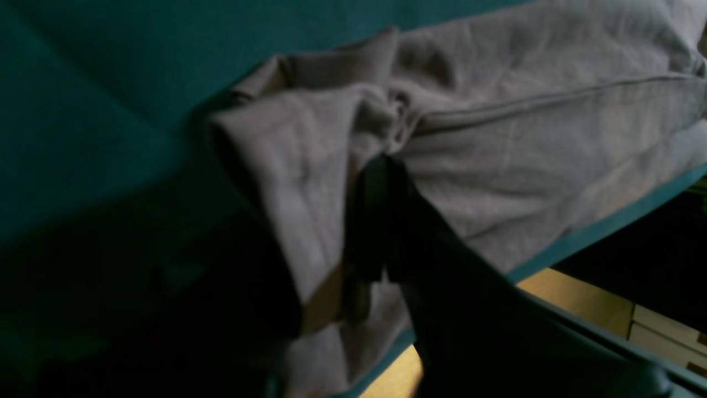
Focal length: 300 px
1. Estimate how far from the lens point column 607, row 199 is.
18.7 cm
2. Camera distance of point column 126, row 155?
7.6 cm
3. What's the camera depth reading for point column 532, row 80?
13.1 cm
4. Find the depth of point column 547, row 140.
14.6 cm
5. I need the depth offset of point column 546, row 127 relative to point column 171, row 160, please.
6.3 cm
6. How far does the camera sit from point column 126, row 116?
7.4 cm
7. Distance of point column 126, row 116 relative to point column 171, row 160?
1.4 cm
